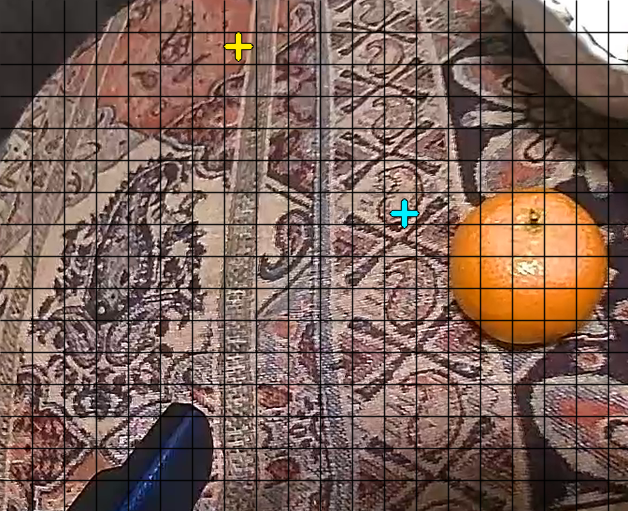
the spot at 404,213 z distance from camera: 21 cm
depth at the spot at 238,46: 29 cm
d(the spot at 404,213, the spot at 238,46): 15 cm
